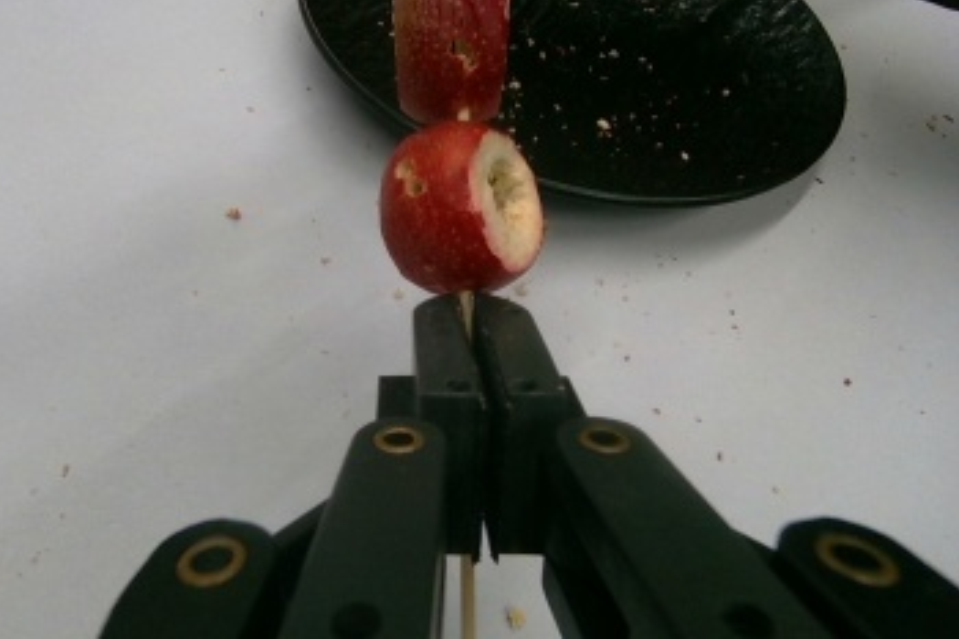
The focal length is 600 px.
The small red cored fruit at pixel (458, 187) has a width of 2.4 centimeters.
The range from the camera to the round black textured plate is 22.1 centimeters.
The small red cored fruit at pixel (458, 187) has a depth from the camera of 8.1 centimeters.
